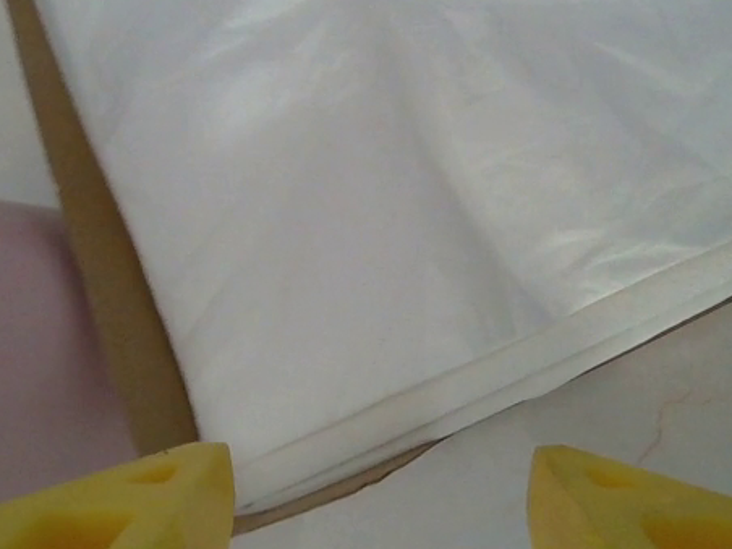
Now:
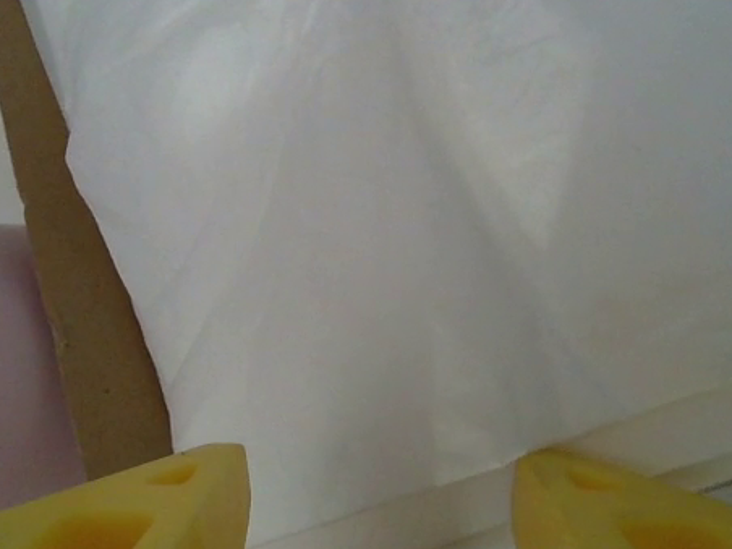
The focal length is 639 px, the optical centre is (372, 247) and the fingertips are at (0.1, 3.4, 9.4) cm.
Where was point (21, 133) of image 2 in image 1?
[52, 130]
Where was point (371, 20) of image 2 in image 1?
[382, 68]
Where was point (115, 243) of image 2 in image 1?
[139, 223]
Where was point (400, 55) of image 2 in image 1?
[403, 94]
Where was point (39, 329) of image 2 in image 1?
[68, 284]
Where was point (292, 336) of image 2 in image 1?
[305, 290]
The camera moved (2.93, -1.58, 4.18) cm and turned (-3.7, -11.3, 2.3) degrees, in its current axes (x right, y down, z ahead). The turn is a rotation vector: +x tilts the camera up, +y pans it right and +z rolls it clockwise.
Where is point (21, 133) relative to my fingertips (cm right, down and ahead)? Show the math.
In image 1: (52, 130)
Lens distortion: small
Corrected for the turn = (52, 130) rotated by (3.7, 11.3, -2.3) degrees = (189, 107)
Parallax in x = 189 - 21 = 168 px
Pixels from centre = 189 - 372 = -183 px
Depth = (focal length * move right - pixels from centre * move ahead) / parallax = (639 * 2.93 - (-183) * 4.18) / 168 = (1872.27 - (-764.94)) / 168 = 2637.21 / 168 = 15.7 cm
Right of the camera = (x - centre x) * depth / focal length = (21 - 372) * 15.7 / 639 = -8.6 cm
Down from the camera = (y - centre y) * depth / focal length = (133 - 247) * 15.7 / 639 = -2.8 cm
Offset = (right, down, depth) - fingertips = (-8.6, -2.8, 15.7) - (0.1, 3.4, 9.4) = (-8.7, -6.2, 6.3) cm
Between the fingers? no
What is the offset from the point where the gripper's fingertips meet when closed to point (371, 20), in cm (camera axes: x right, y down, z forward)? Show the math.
In image 1: (382, 68)
Lens distortion: small
Corrected for the turn = (382, 68) rotated by (3.7, 11.3, -2.3) degrees = (503, 15)
Parallax in x = 503 - 371 = 132 px
Pixels from centre = 503 - 372 = 131 px
Depth = (focal length * move right - pixels from centre * move ahead) / parallax = (639 * 2.93 - 131 * 4.18) / 132 = (1872.27 - 547.58) / 132 = 1324.69 / 132 = 10.0 cm
Right of the camera = (x - centre x) * depth / focal length = (371 - 372) * 10.0 / 639 = 0.0 cm
Down from the camera = (y - centre y) * depth / focal length = (20 - 247) * 10.0 / 639 = -3.6 cm
Offset = (right, down, depth) - fingertips = (0.0, -3.6, 10.0) - (0.1, 3.4, 9.4) = (-0.1, -7.0, 0.6) cm
Between the fingers? no
